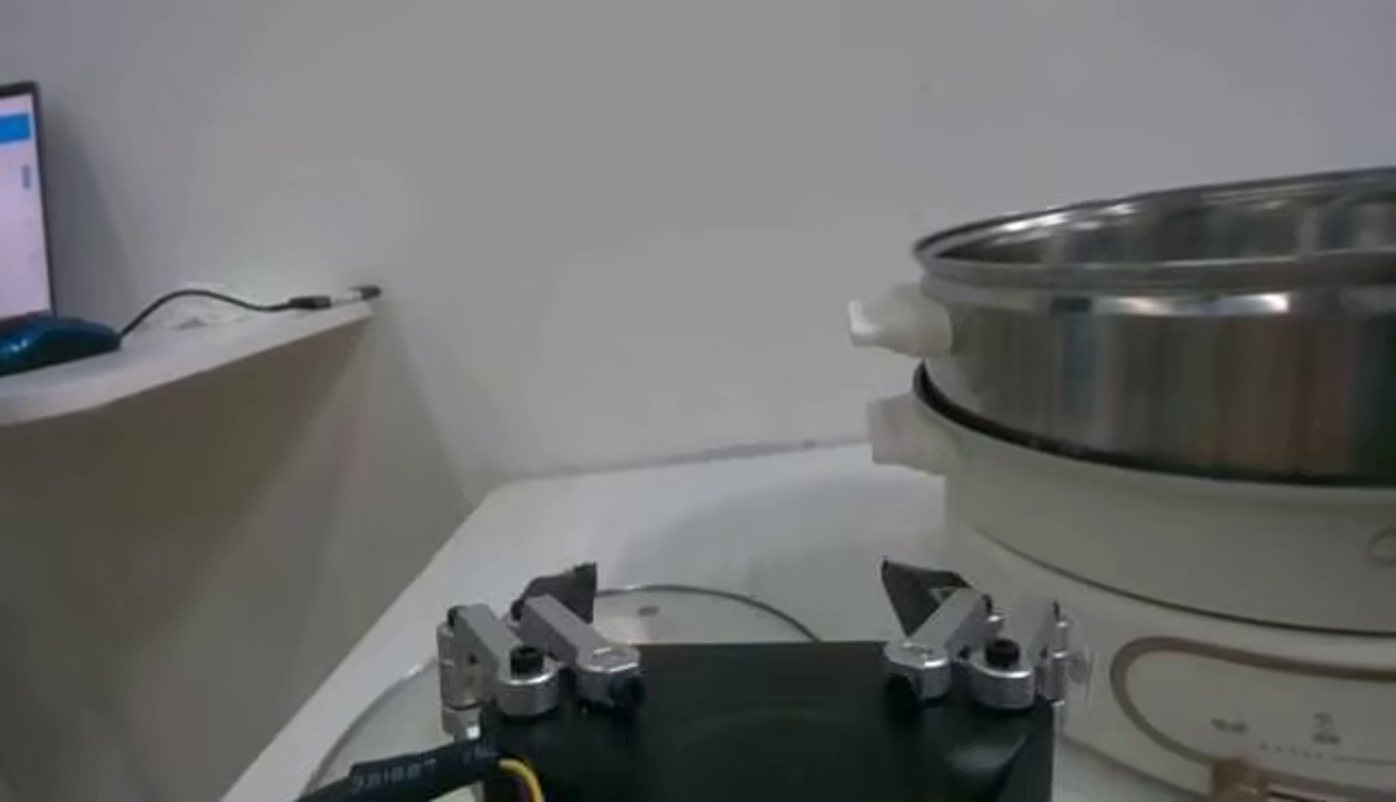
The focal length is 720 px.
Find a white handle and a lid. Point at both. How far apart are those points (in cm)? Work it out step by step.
White handle: pixel (899, 321), depth ≈ 32.3 cm
Lid: pixel (657, 613), depth ≈ 45.7 cm
Gap in the image plane ≈ 20.7 cm
Depth gap = 45.7 - 32.3 = 13.4 cm
Distance = √(gap in the image plane² + depth gap²) = √(20.7² + 13.4²) = 24.7 cm
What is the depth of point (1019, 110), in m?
0.611
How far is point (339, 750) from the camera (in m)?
0.388
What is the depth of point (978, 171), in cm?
63.0
